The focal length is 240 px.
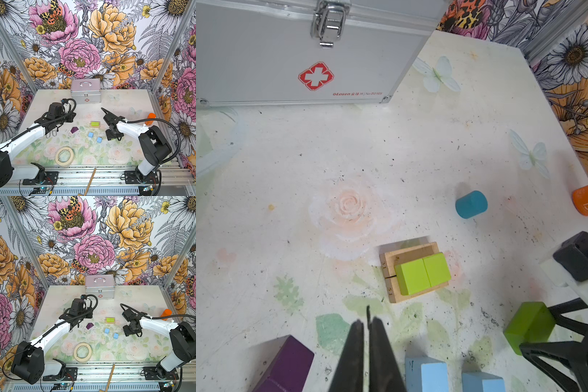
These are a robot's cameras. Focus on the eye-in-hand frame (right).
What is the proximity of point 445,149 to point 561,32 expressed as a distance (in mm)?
525

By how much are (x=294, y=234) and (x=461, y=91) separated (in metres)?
0.395

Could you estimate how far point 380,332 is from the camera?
8.3cm

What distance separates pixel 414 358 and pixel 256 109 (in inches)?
12.28

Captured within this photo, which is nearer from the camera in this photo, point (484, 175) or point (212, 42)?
point (212, 42)

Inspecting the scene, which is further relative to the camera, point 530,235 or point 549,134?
point 549,134

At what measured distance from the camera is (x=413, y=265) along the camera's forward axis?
26.7cm

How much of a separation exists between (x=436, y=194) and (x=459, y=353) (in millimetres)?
186

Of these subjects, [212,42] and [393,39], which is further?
[393,39]

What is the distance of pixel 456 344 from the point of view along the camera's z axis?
0.293 metres

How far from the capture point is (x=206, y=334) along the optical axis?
18.7cm

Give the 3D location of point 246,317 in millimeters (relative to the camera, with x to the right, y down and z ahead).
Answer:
(-129, 101, 204)

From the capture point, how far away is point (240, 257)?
0.710 ft

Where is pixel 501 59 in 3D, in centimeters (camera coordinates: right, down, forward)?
(25.2, -29.9, 60.1)

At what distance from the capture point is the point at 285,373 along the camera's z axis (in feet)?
0.606

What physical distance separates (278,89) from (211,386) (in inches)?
10.50

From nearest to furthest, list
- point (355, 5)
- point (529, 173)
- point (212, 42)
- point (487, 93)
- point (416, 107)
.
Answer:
point (212, 42) < point (355, 5) < point (416, 107) < point (529, 173) < point (487, 93)

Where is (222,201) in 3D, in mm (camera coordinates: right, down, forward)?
(-168, 5, 225)

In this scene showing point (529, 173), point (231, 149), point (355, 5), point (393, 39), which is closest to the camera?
point (355, 5)

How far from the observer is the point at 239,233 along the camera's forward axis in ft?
0.731

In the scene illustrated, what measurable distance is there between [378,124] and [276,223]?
0.194 metres

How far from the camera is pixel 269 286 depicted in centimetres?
22.1

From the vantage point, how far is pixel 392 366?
7.0cm
